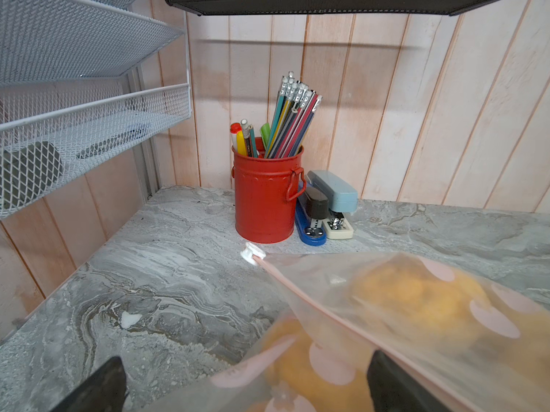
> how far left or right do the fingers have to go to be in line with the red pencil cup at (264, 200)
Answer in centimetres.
2.2 cm to the right
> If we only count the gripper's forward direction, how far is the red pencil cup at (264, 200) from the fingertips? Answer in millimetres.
228 mm
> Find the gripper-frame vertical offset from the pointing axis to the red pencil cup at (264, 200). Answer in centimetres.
2.8 cm down
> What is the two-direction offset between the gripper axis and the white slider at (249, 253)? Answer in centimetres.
0.4 cm to the right, 9.2 cm down
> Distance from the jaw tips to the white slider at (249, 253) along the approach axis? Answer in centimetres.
21.2 cm
